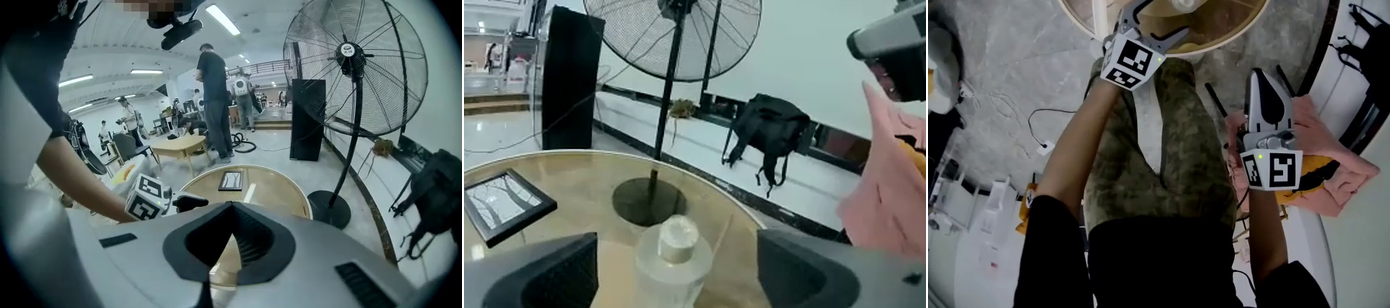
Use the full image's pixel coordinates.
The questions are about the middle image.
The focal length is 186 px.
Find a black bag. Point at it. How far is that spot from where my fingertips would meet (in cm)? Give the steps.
Where the fingertips would meet: pixel (695, 223), depth: about 11.0 cm
Black bag: pixel (768, 124), depth: about 109.3 cm
Forward = object depth - fingertip depth = 109.3 - 11.0 = 98.3 cm
Right of the fingertips: about 52.6 cm
Down from the fingertips: about -13.3 cm
Straight-line distance = sqrt(forward^2 + right^2 + down^2) = sqrt(98.3^2 + 52.6^2 + (-13.3)^2) = 112.3 cm
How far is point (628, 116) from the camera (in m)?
1.938
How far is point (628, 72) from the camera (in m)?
2.167
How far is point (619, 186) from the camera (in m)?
0.433
